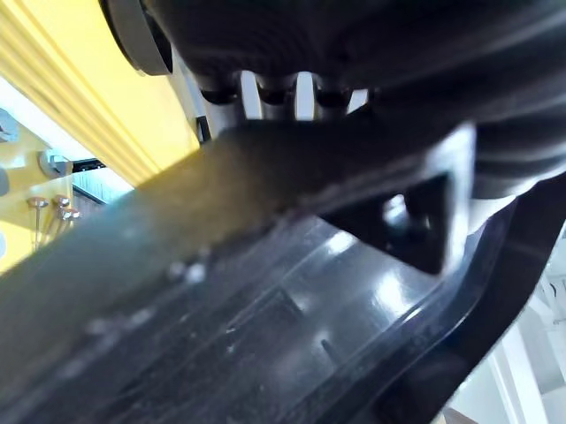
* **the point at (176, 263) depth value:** 6.0cm
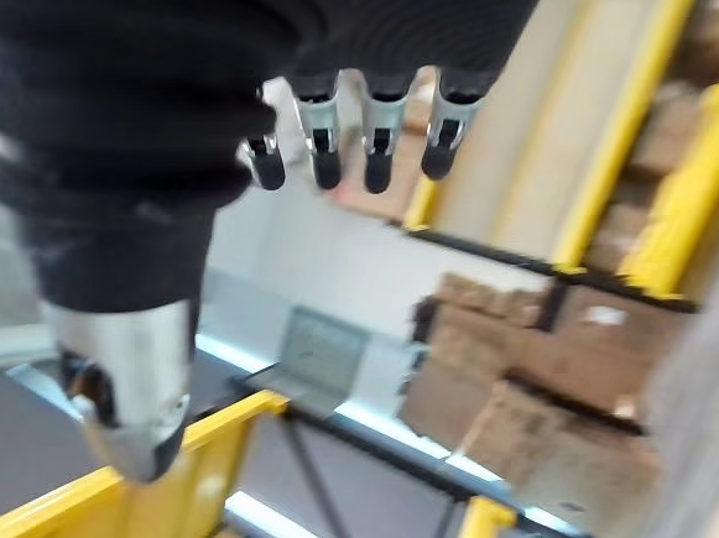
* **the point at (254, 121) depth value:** 6.5cm
